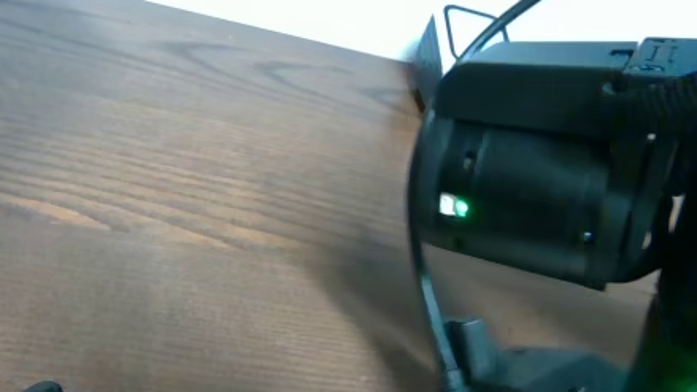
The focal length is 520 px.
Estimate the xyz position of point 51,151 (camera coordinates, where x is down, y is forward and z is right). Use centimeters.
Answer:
(-3.0, 33.0, -19.8)

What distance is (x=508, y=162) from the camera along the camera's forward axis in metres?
0.152

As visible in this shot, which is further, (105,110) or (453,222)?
(105,110)

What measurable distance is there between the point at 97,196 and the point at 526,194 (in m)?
0.265

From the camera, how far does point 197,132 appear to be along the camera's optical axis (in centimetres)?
39.7

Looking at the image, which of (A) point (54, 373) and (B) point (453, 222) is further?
(A) point (54, 373)

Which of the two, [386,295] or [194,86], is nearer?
[386,295]

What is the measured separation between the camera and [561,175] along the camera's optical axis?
146mm

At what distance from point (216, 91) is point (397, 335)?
0.272 meters

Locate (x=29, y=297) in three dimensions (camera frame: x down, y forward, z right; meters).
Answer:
(0.051, 0.246, -0.162)

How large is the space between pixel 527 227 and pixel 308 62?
1.437 ft

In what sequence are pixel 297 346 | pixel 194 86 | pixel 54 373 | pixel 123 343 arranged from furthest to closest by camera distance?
pixel 194 86 > pixel 297 346 > pixel 123 343 > pixel 54 373

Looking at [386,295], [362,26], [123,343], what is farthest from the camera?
[362,26]

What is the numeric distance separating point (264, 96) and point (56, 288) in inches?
10.53

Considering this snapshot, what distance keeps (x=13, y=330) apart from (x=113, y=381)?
0.055 meters

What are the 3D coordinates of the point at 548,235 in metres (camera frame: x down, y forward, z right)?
(0.011, 0.150, 0.056)

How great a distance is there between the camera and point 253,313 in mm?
283

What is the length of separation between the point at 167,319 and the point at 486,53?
0.202m

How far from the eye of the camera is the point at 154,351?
246 mm

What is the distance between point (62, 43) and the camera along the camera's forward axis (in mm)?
437

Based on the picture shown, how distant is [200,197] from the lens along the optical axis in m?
0.342

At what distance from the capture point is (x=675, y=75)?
5.07 inches

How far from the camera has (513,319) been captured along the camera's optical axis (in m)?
0.349
